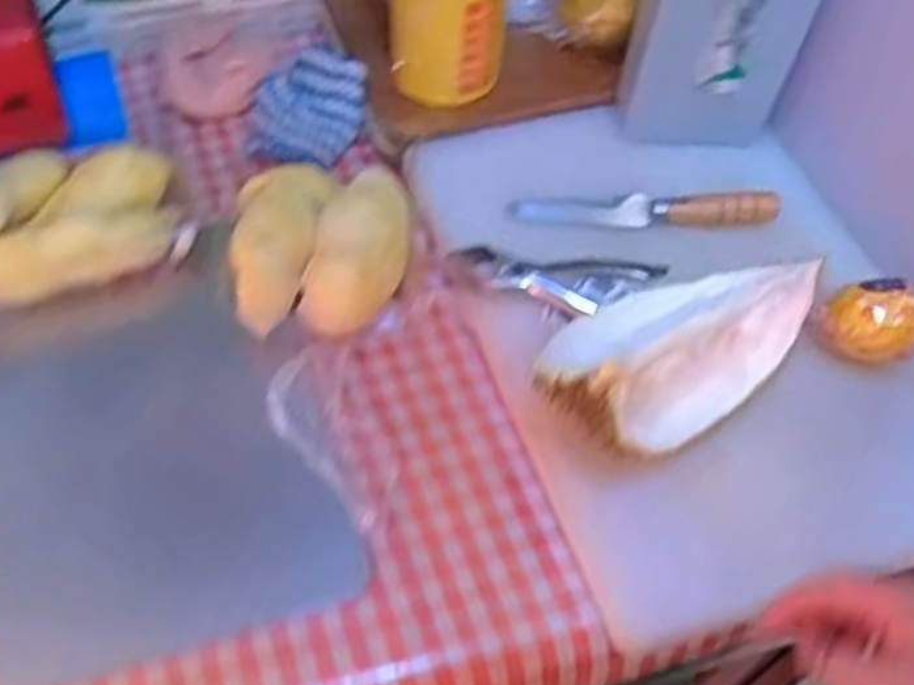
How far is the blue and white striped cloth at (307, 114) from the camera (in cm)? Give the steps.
Edge pixels: (320, 43), (321, 167)
Actual size across the view ≈ 10.5 cm
Size in the image = √((321 − 320)² + (167 − 43)²) = 124 px
Focal length ≈ 940 px
Distance from the camera = focal length × actual size ÷ size in the image = 940 × 10.5 ÷ 124 = 79.6 cm
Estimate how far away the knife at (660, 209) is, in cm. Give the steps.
Edge pixels: (509, 213), (780, 209)
Actual size across the view ≈ 20.8 cm
Size in the image = √((780 − 509)² + (213 − 209)²) = 271 px
Distance from the camera = focal length × actual size ÷ size in the image = 940 × 20.8 ÷ 271 = 72.1 cm
